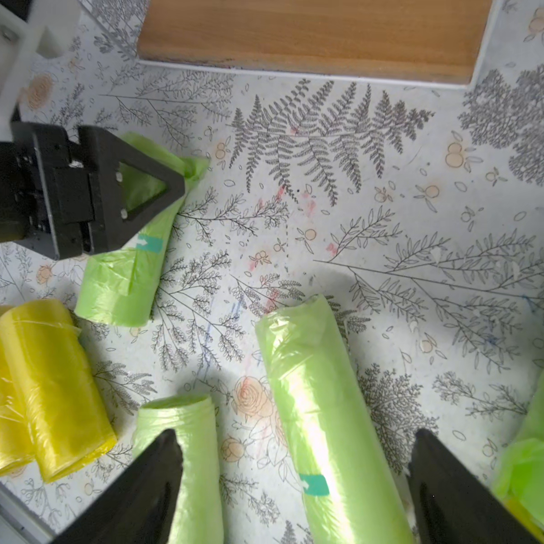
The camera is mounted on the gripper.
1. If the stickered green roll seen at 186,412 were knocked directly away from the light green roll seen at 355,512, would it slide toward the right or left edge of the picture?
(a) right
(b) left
b
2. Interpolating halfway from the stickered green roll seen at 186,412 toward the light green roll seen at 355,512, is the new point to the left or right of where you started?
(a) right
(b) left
a
